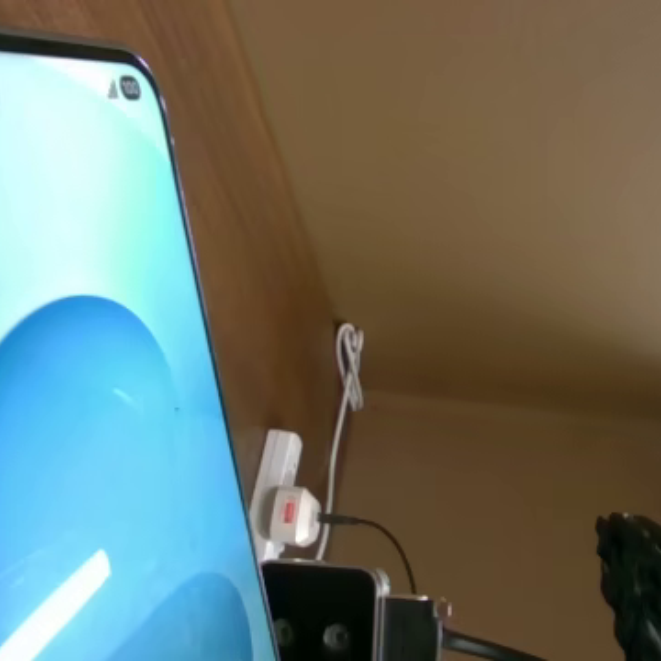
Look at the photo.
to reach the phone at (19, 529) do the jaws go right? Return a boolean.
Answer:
False
